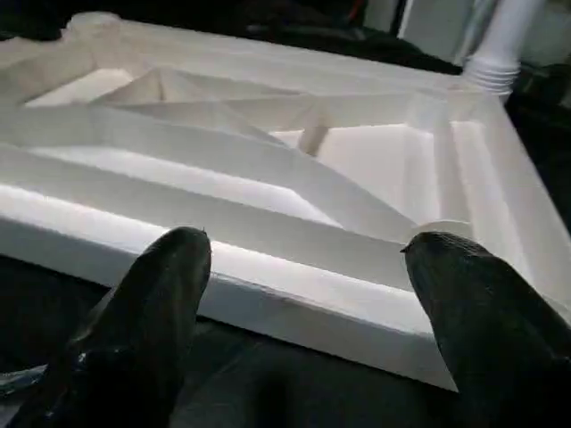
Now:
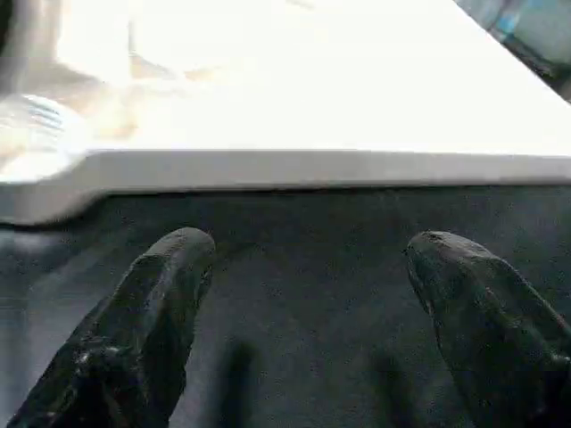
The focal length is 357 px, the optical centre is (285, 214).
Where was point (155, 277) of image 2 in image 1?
on the gripper
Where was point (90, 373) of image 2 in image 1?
on the gripper
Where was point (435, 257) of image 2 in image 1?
on the gripper
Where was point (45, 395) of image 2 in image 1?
on the gripper
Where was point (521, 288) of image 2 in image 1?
on the gripper
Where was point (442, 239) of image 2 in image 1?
on the gripper
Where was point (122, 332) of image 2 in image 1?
on the gripper
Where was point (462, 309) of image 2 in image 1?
on the gripper
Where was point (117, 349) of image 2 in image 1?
on the gripper
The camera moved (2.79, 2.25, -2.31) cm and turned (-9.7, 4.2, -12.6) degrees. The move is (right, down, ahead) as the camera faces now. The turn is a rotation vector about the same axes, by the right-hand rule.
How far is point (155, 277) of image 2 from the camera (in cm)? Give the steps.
Same point in image 1: it moves with the camera, so can't triangulate
Depth: about 7.1 cm
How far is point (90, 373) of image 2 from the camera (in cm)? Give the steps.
Same point in image 1: it moves with the camera, so can't triangulate
Depth: about 5.3 cm
